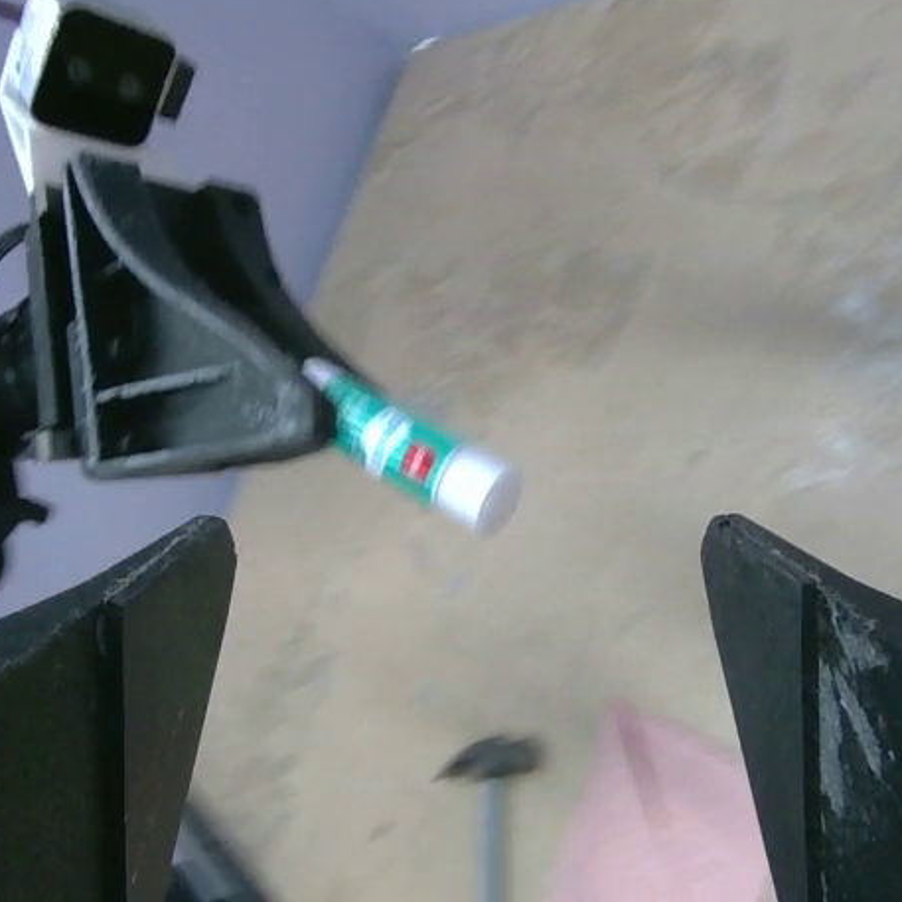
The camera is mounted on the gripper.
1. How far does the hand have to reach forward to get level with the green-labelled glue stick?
About 5.5 centimeters.
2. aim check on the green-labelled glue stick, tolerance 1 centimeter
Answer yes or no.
No.
